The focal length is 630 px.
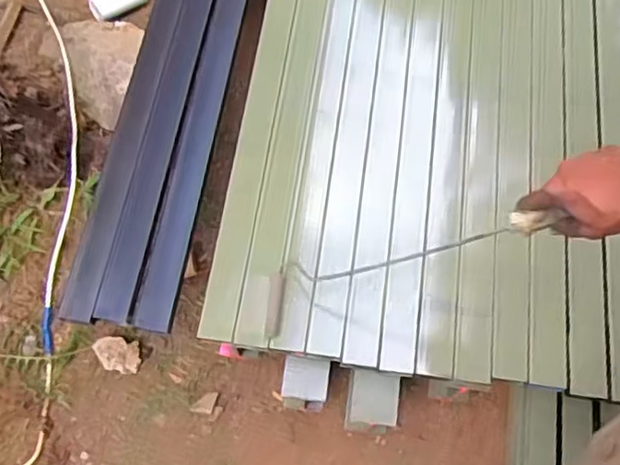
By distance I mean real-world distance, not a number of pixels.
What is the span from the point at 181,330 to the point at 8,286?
0.369 metres

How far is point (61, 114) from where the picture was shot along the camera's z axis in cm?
143.2

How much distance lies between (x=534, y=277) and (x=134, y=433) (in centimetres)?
80.3

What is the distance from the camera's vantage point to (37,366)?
4.179ft

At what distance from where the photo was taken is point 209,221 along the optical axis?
1.396m

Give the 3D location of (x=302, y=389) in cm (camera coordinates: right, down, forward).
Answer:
(-1.2, 26.0, 104.5)

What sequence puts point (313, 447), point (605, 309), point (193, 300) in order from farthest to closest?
point (193, 300) > point (313, 447) > point (605, 309)

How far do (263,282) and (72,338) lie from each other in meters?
0.506

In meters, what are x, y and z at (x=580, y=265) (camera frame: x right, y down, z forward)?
(0.429, 0.053, 1.005)

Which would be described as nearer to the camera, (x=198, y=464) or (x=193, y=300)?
(x=198, y=464)

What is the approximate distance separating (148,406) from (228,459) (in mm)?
193

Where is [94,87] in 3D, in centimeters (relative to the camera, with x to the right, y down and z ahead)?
(-47.3, -31.8, 138.9)

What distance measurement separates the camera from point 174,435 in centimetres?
123.5

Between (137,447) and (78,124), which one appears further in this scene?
(78,124)

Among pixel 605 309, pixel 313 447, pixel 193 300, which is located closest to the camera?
pixel 605 309

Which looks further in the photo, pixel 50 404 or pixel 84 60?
pixel 84 60

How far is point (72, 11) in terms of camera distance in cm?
159.5

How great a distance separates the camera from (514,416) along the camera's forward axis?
1143 mm

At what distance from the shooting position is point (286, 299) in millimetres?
1053

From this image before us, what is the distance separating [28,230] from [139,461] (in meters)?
0.527

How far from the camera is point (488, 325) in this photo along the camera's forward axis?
1020 millimetres

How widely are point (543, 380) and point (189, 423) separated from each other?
2.195 feet

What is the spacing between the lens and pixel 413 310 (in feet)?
3.990
